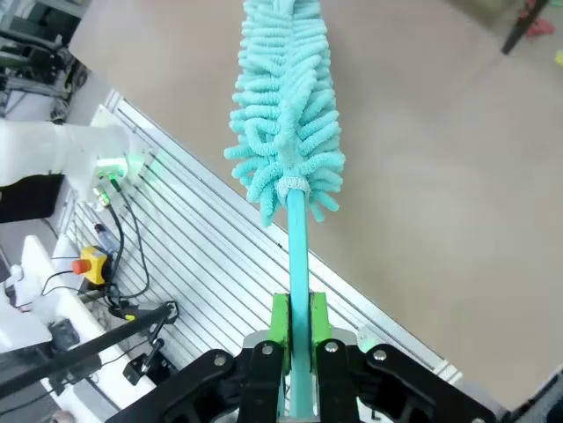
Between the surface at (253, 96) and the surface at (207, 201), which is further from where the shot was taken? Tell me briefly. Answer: That would be the surface at (207, 201).
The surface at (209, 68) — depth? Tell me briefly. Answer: The surface at (209, 68) sits about 18.6 inches away.
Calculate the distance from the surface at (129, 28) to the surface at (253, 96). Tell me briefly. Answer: Looks like 23.3 inches.
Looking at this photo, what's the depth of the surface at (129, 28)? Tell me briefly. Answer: 21.6 inches or so.
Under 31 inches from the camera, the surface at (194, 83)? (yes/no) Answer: Yes.
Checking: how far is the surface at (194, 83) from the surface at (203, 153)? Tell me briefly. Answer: approx 4.8 inches
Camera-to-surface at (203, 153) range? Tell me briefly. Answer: Close to 19.3 inches.
